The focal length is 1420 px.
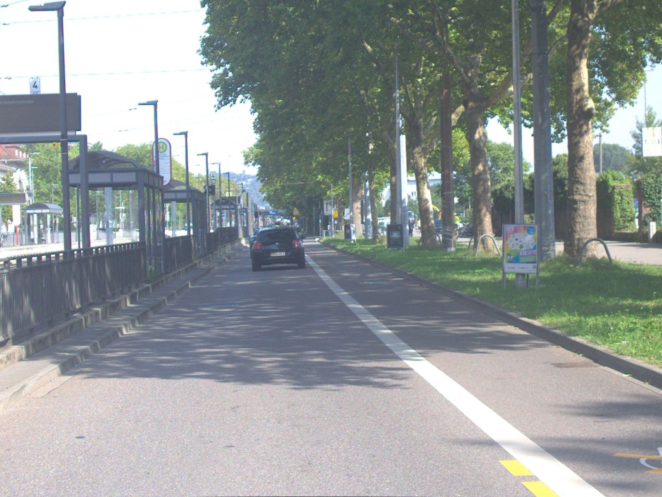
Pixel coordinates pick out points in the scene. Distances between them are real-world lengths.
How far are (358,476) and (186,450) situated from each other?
1.58 metres

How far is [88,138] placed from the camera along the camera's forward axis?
23012mm

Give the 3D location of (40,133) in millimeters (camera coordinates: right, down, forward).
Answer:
(-4736, -1866, 23024)

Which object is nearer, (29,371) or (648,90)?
(29,371)

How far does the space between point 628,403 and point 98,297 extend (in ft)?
37.2

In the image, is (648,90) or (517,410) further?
(648,90)

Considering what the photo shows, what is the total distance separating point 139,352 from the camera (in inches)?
703

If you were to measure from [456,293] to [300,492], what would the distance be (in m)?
19.7

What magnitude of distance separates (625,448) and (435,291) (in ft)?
63.0

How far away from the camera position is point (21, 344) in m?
15.4

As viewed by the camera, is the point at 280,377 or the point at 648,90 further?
the point at 648,90

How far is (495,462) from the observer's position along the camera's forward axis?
9.07 m

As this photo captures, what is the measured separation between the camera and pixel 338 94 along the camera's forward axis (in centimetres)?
6416

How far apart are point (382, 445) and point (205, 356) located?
7.09 meters

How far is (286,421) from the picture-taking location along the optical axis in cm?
1109

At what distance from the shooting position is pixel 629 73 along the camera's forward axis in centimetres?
6066

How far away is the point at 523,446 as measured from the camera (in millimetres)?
9837

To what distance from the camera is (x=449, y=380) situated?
45.1 ft

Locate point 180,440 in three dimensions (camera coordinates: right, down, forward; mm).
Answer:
(-1075, 1362, 10119)

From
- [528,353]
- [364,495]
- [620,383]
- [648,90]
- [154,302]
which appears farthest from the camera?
[648,90]

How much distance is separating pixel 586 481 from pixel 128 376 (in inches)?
287

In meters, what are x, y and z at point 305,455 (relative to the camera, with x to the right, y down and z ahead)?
(-0.17, 1.38, 9.49)

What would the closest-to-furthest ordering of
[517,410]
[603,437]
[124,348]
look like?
[603,437] → [517,410] → [124,348]
